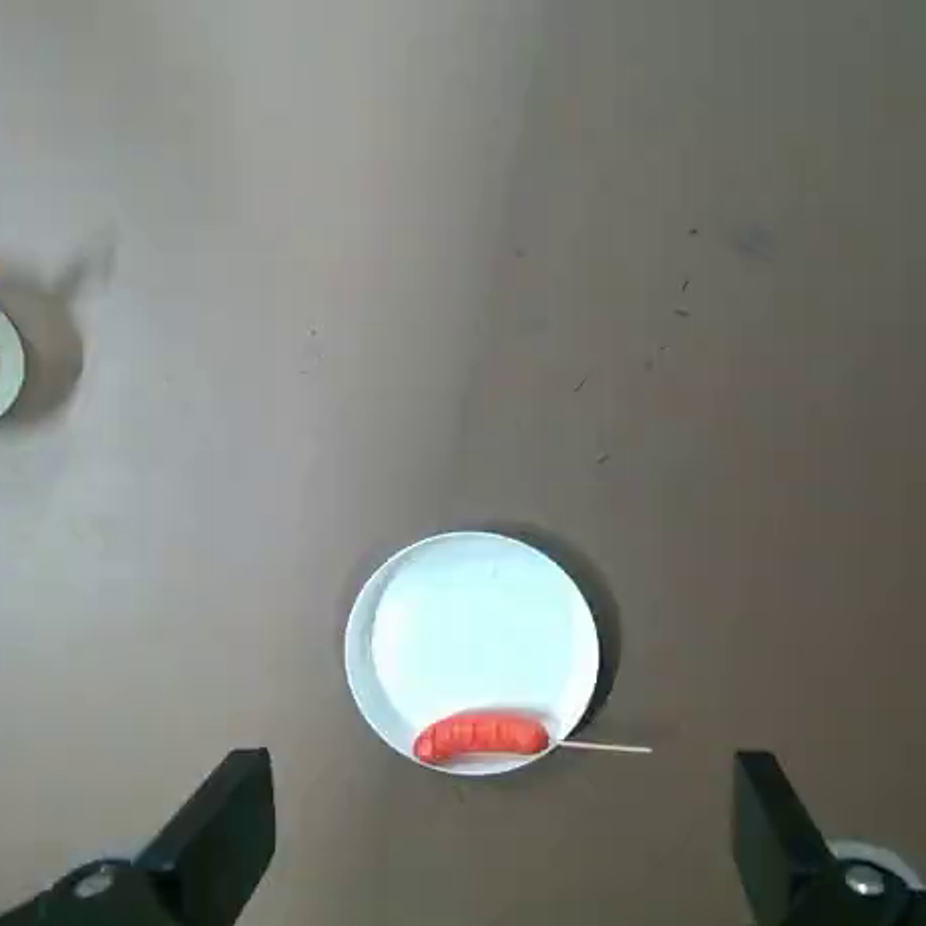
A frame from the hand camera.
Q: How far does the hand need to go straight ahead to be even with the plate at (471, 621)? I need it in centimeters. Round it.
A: Approx. 41 centimeters.
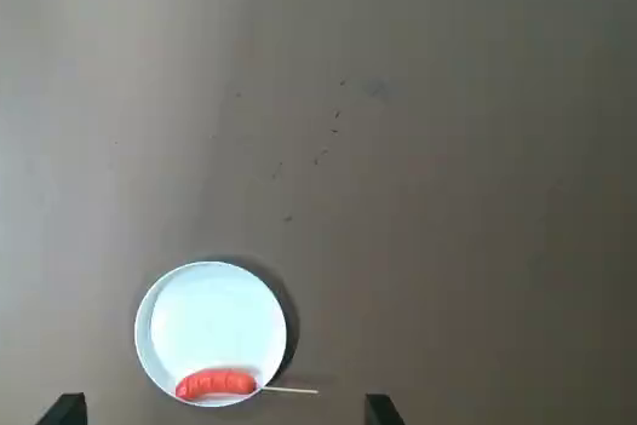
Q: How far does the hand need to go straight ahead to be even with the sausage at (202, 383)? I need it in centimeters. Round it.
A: Approx. 39 centimeters.
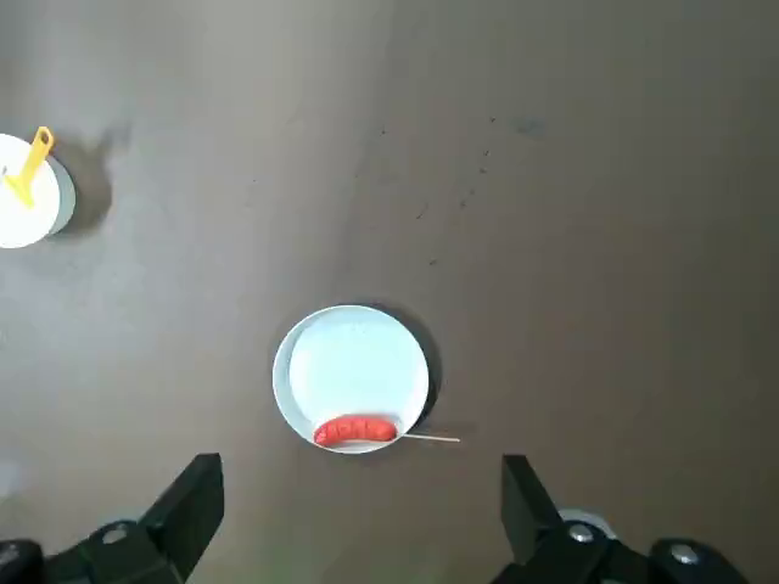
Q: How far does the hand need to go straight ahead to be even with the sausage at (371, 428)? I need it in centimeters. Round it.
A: Approx. 38 centimeters.
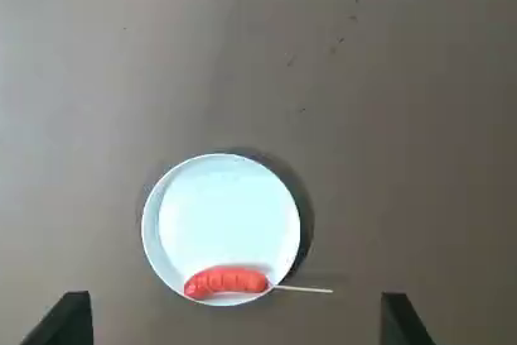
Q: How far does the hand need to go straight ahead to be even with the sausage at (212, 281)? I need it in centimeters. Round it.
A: Approx. 39 centimeters.
